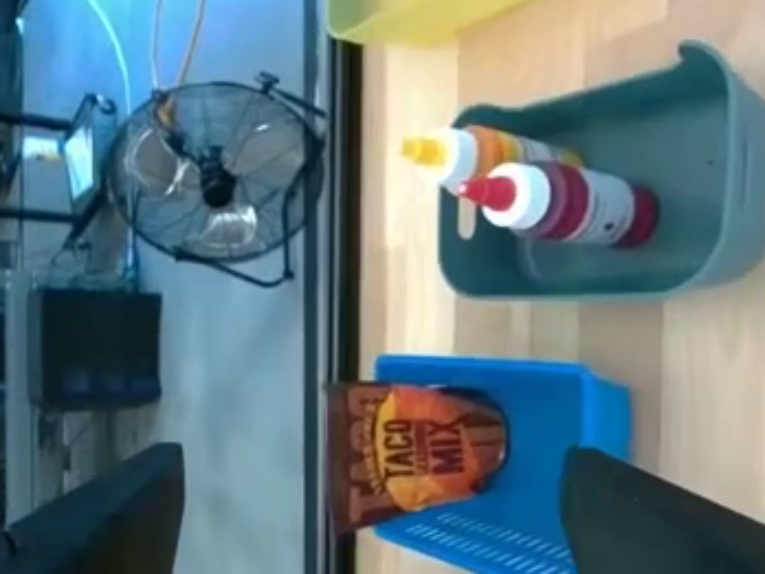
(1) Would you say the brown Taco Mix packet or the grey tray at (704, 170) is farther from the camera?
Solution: the brown Taco Mix packet
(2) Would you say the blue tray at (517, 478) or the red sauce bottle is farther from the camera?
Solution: the blue tray
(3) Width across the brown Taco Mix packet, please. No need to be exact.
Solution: 0.07 m
